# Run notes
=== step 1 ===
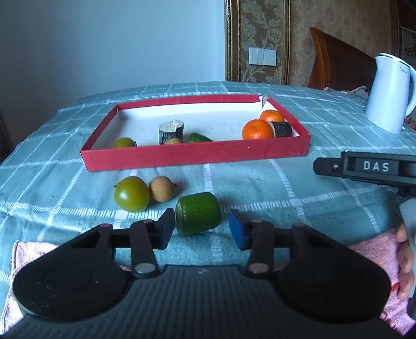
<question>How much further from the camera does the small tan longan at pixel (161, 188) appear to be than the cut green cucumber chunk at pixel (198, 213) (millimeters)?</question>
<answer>35 millimetres</answer>
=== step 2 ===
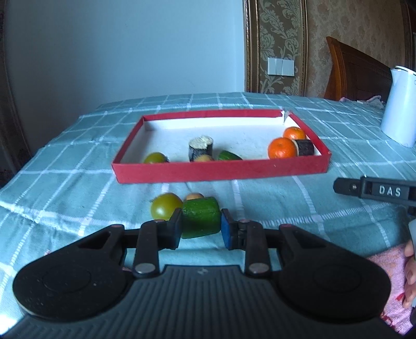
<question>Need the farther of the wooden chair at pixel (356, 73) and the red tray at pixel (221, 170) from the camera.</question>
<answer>The wooden chair</answer>
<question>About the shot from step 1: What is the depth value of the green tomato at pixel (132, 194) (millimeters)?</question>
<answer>167 millimetres</answer>
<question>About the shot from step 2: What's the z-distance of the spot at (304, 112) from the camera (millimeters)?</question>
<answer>504 millimetres</answer>
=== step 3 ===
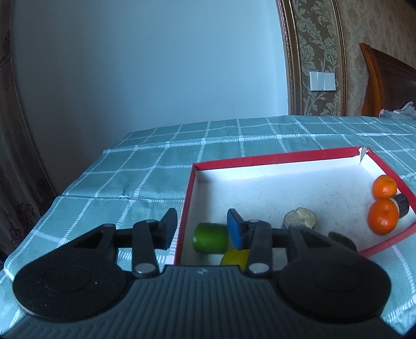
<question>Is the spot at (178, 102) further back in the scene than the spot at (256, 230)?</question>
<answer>Yep</answer>
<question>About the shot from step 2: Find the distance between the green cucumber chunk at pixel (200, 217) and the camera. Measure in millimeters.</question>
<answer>145 millimetres</answer>
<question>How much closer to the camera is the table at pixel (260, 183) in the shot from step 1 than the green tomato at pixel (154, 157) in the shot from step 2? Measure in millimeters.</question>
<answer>38 millimetres</answer>
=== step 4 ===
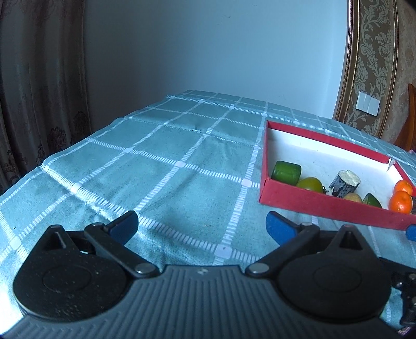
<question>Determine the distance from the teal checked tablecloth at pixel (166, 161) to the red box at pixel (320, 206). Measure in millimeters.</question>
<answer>200 millimetres</answer>
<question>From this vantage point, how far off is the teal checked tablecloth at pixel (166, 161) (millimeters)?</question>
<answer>260 millimetres</answer>
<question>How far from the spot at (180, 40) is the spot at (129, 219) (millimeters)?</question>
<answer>822 millimetres</answer>
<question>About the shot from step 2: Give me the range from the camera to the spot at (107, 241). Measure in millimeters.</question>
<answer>76 millimetres</answer>
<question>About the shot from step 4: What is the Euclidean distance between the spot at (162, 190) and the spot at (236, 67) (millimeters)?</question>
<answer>729 millimetres</answer>
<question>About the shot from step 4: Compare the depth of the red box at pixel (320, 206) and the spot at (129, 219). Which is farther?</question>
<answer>The red box at pixel (320, 206)</answer>
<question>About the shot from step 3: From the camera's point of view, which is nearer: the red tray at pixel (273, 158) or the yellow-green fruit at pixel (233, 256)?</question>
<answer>The yellow-green fruit</answer>
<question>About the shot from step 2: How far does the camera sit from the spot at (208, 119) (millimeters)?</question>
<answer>398 millimetres</answer>
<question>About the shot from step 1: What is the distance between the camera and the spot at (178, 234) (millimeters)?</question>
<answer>159 millimetres</answer>
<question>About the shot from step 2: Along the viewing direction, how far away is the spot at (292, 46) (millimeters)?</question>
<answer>807 millimetres</answer>
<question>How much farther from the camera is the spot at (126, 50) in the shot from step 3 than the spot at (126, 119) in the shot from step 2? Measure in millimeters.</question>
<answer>145 millimetres</answer>
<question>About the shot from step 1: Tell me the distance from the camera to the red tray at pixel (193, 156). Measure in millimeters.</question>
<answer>234 millimetres</answer>
